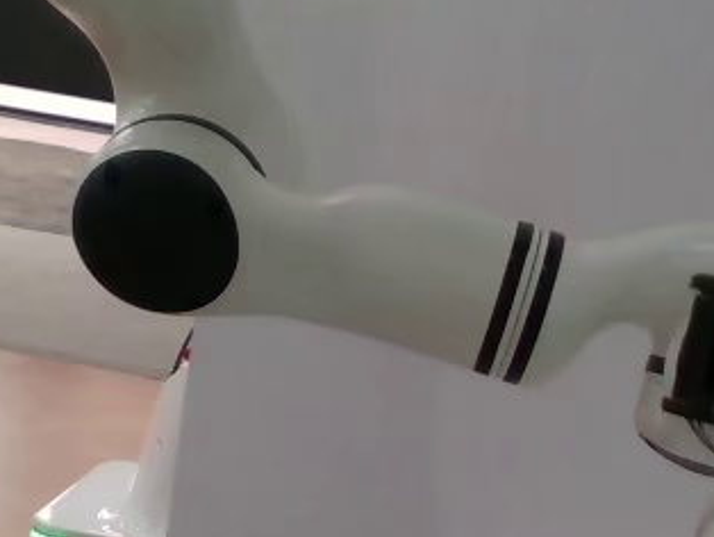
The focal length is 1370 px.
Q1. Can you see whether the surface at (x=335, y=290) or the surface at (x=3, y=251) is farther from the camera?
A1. surface at (x=3, y=251)

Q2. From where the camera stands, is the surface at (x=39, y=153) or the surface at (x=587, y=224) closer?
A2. surface at (x=587, y=224)

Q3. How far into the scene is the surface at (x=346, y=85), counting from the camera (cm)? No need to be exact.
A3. 87

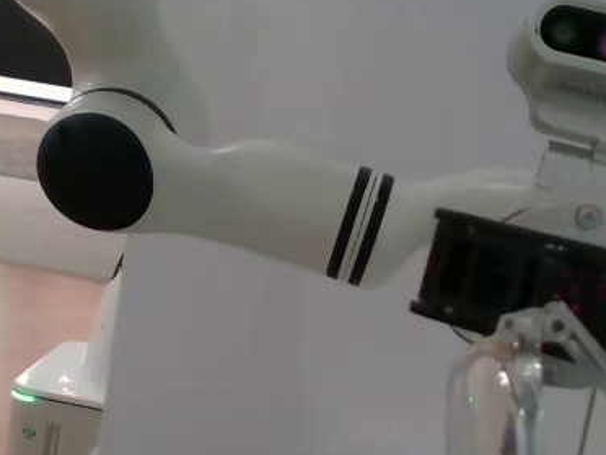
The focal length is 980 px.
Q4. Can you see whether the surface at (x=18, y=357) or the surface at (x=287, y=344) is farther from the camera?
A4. surface at (x=18, y=357)

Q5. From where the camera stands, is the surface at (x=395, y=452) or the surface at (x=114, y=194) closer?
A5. surface at (x=114, y=194)

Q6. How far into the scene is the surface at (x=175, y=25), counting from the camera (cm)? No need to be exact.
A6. 86

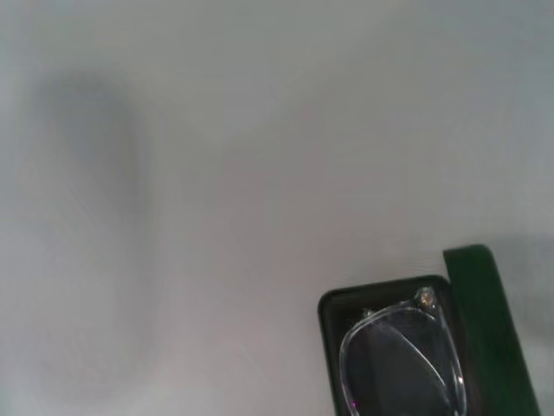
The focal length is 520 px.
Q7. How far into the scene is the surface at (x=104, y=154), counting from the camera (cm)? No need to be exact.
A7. 30

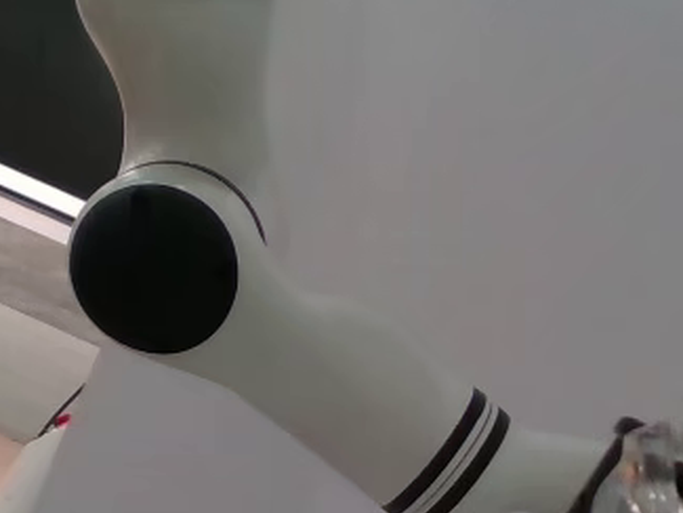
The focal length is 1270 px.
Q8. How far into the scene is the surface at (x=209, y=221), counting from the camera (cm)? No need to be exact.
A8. 46

